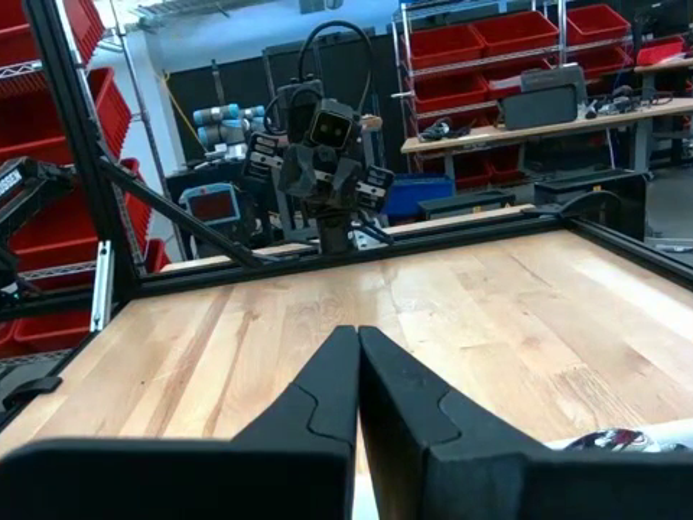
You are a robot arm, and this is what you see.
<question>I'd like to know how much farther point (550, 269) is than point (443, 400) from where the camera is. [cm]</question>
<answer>54.7</answer>
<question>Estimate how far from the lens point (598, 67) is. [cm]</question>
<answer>378.9</answer>
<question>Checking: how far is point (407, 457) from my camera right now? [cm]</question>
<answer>6.8</answer>
